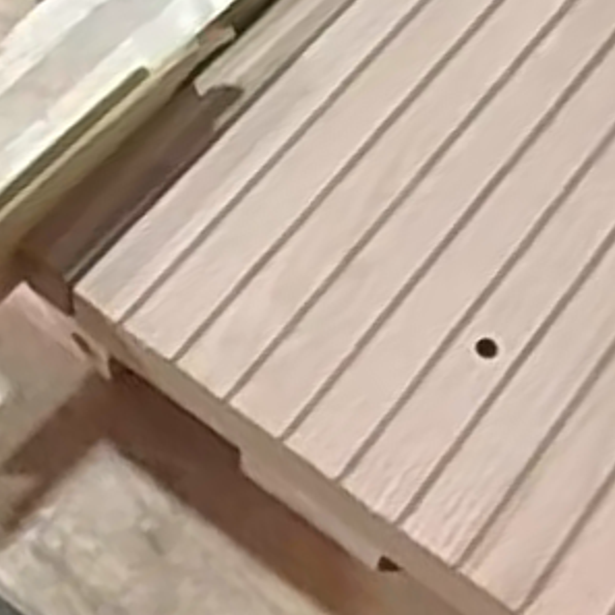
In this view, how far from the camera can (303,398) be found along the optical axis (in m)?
0.52

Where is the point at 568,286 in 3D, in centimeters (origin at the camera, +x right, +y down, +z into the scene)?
(10.0, -0.8, 55.5)

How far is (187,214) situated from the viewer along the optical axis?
0.56m

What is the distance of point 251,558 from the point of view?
56.4 centimetres

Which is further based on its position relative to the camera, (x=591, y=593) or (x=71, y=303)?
(x=71, y=303)

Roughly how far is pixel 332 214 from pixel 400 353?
0.07 metres

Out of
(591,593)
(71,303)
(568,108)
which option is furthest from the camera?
(568,108)

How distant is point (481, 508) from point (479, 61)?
0.20m

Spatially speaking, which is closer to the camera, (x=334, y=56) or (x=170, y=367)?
(x=170, y=367)

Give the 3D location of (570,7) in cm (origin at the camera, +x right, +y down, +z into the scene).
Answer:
(11.5, -13.1, 62.1)

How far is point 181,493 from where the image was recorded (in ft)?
1.88

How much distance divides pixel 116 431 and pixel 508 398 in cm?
16.2

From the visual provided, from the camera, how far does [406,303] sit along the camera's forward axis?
1.773 ft

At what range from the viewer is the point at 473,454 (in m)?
0.51

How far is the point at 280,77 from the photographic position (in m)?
0.59

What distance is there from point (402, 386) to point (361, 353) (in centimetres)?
1.9

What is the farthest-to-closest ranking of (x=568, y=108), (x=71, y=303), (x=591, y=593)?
1. (x=568, y=108)
2. (x=71, y=303)
3. (x=591, y=593)

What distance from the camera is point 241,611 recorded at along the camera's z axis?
1.814 ft

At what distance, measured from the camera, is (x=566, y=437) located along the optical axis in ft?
1.71

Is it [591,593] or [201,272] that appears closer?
[591,593]

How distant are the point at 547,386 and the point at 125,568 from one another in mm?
175

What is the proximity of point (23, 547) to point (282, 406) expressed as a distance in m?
0.12

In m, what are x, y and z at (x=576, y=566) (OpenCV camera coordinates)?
(0.091, 0.087, 0.497)
